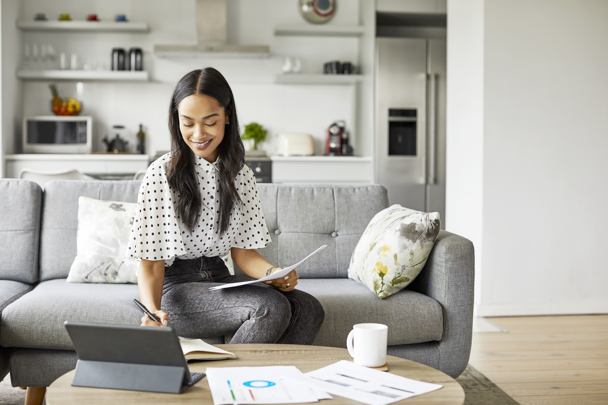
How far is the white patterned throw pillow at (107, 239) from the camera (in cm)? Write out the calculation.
Opposite edges: (102, 199), (102, 282)
Actual size ≈ 30.7 cm
Size in the image = 282 - 199 = 83 px
Focal length ≈ 550 px
Distance = focal length · actual size / size in the image = 550 · 30.7 / 83 = 203.4 cm
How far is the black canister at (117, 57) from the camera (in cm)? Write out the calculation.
Opposite edges: (118, 47), (118, 70)
Actual size ≈ 20.5 cm
Size in the image = 70 - 47 = 23 px
Distance = focal length · actual size / size in the image = 550 · 20.5 / 23 = 490.2 cm
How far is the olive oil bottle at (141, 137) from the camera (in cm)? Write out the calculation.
Opposite edges: (140, 123), (140, 153)
Actual size ≈ 28.3 cm
Size in the image = 153 - 123 = 30 px
Distance = focal length · actual size / size in the image = 550 · 28.3 / 30 = 518.8 cm
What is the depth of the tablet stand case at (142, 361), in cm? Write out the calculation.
Opposite edges: (75, 366), (204, 374)
Actual size ≈ 22.6 cm
Size in the image = √((204 - 75)² + (374 - 366)²) = 129 px
Distance = focal length · actual size / size in the image = 550 · 22.6 / 129 = 96.4 cm
